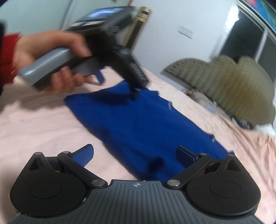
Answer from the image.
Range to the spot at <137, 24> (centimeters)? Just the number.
100.9

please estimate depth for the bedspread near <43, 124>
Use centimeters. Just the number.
15.1

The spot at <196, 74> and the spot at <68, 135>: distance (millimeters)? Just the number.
1401

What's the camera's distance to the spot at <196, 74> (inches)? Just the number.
48.9

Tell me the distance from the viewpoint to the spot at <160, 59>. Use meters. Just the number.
1.328

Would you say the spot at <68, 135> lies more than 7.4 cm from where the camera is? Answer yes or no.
yes

